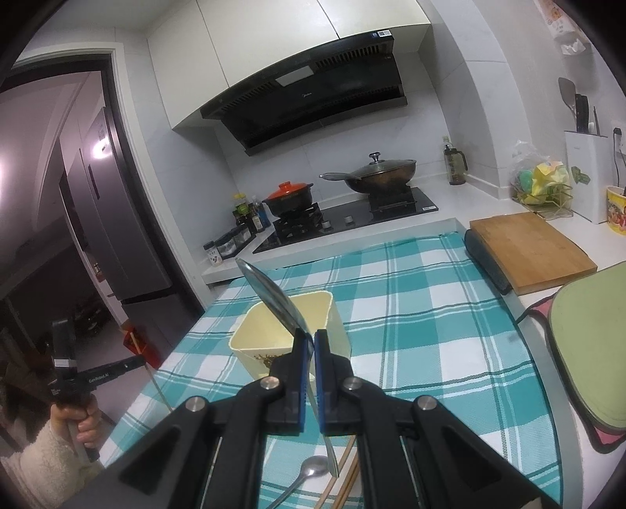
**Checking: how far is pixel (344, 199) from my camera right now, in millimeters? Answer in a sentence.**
Pixel (344, 199) appears at a camera distance of 1252 mm.

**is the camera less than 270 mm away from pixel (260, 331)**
nope

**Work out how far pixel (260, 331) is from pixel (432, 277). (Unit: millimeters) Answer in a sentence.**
Taking depth into account, pixel (260, 331) and pixel (432, 277) are 404 mm apart.

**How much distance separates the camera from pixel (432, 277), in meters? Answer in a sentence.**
Relative to the camera, pixel (432, 277) sits at a depth of 0.517 m.

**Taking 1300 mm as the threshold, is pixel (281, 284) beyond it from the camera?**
nope

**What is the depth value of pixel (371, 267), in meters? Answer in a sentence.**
Relative to the camera, pixel (371, 267) sits at a depth of 0.667 m.

